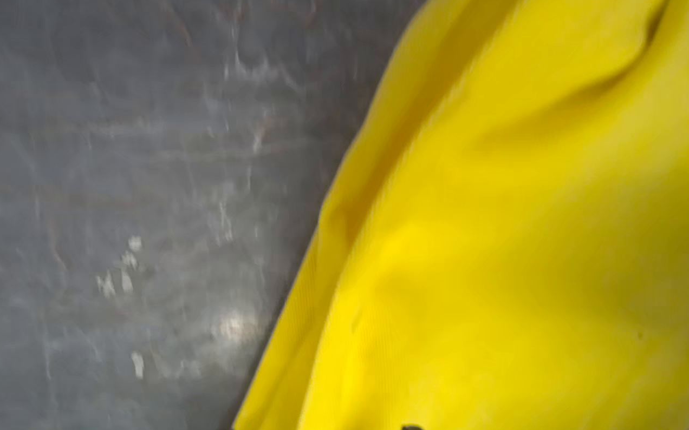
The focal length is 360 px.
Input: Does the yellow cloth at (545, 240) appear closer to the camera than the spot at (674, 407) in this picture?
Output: Yes.
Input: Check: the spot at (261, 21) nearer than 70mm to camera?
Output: No.
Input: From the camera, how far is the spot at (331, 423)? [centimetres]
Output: About 17.8cm from the camera.
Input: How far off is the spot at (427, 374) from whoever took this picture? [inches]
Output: About 7.4in from the camera.
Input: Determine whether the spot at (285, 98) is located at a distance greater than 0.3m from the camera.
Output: No.
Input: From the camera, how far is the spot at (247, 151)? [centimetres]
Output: I'd estimate 17.3cm.
